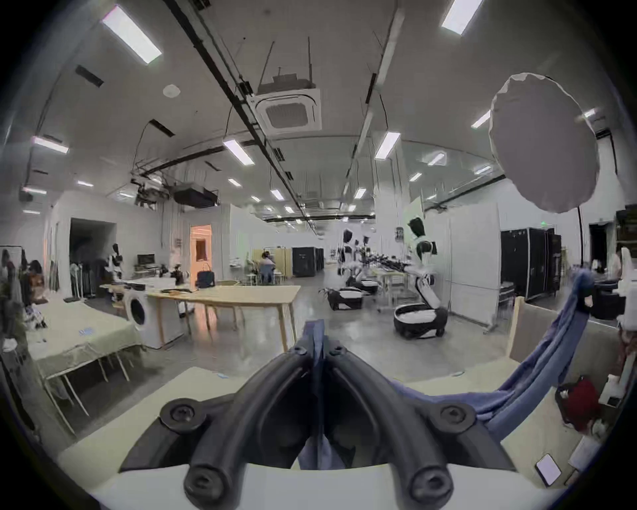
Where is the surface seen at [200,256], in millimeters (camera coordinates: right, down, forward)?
(-4526, 33, 6355)

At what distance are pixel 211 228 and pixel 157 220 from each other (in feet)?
7.733

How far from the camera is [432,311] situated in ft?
6.756

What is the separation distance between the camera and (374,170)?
5.733 meters

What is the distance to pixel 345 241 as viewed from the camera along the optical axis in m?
3.703

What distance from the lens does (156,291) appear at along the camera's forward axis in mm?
1611

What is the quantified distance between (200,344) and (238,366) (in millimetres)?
806

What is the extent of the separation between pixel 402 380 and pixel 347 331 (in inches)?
51.63

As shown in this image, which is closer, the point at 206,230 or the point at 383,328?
the point at 383,328

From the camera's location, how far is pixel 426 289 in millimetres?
2150

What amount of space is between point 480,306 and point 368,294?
278.7 cm

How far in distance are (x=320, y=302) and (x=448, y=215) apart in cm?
322.7

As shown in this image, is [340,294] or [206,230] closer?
[340,294]

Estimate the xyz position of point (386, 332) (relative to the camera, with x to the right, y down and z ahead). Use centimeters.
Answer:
(95.0, 107.1, 239.4)

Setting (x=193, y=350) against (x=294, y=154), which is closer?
(x=193, y=350)

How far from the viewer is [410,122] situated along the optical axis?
4475mm

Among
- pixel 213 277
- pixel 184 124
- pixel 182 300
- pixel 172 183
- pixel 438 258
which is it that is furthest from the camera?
pixel 172 183

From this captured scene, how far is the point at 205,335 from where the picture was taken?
7.516 ft

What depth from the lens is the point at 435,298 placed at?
83.33 inches

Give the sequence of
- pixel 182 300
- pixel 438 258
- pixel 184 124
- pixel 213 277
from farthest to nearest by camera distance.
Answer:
1. pixel 184 124
2. pixel 438 258
3. pixel 213 277
4. pixel 182 300

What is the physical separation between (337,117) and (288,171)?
4.262 m

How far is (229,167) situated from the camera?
7.230 m

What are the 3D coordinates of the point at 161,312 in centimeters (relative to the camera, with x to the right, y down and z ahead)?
(-191.4, 69.6, 169.8)
